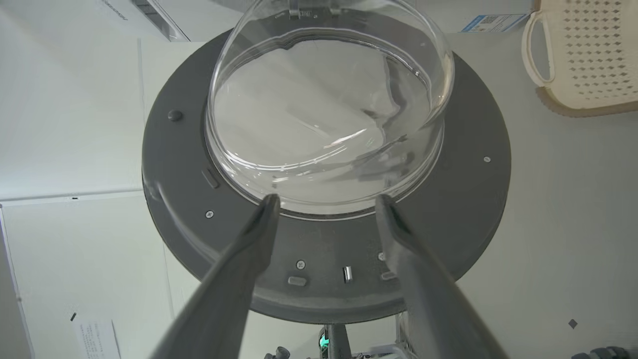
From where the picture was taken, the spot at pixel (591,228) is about 16 in away.
